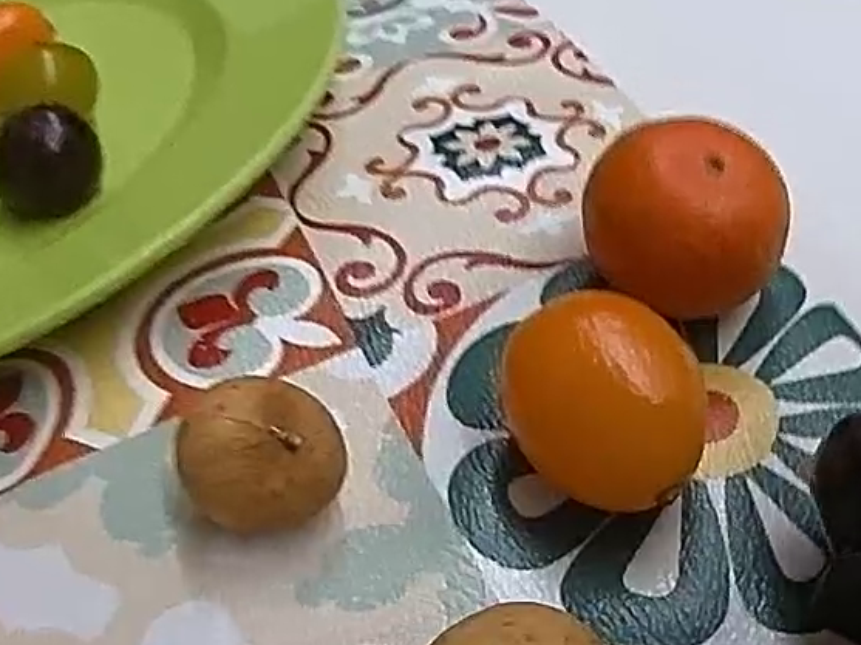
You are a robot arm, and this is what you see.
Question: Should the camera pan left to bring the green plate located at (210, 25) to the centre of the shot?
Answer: yes

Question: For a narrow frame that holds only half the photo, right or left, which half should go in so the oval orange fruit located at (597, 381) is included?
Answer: right

